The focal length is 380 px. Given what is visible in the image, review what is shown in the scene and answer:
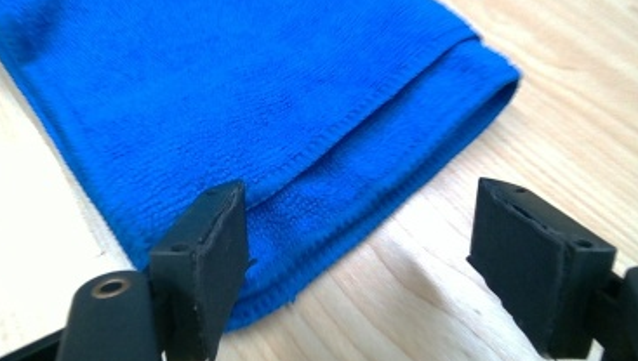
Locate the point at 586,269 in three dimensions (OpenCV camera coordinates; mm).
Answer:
(46, 15, 64)

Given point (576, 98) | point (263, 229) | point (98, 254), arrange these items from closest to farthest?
point (263, 229)
point (98, 254)
point (576, 98)

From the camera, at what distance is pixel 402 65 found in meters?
0.13

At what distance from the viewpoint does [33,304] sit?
0.11 metres

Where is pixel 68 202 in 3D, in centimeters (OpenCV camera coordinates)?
(-8.5, 0.7, 12.9)

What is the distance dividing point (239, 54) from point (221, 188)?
58 mm

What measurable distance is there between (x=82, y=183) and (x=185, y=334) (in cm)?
7.7

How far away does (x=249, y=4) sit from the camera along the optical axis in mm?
146

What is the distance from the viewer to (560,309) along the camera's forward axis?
0.07 m

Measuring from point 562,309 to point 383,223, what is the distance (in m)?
0.07

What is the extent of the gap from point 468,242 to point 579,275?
0.207ft

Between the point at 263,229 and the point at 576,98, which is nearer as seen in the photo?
the point at 263,229

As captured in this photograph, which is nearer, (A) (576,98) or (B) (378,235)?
(B) (378,235)

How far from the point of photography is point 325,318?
11.4cm

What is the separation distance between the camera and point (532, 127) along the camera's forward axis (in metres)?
0.15

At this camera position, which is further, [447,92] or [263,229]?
[447,92]

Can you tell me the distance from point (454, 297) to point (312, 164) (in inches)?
2.45

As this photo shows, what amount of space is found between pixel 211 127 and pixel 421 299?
0.08m

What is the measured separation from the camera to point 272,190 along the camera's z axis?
0.10 m

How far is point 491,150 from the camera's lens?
144 mm

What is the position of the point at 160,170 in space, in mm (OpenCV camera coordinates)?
(-41, -3, 100)

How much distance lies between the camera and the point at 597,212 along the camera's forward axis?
0.13 metres

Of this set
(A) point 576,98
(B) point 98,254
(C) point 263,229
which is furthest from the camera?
(A) point 576,98
